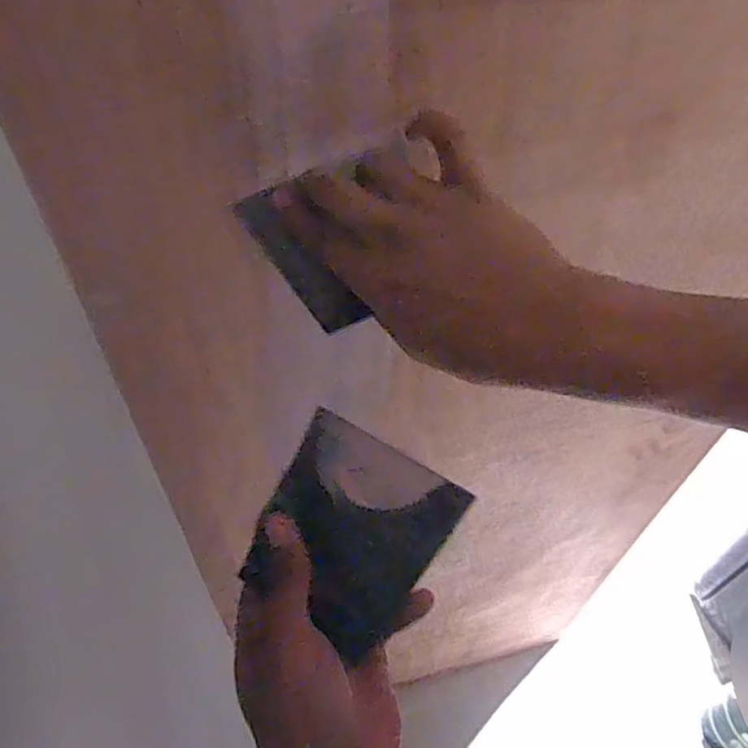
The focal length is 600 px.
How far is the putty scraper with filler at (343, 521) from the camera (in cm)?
30.2
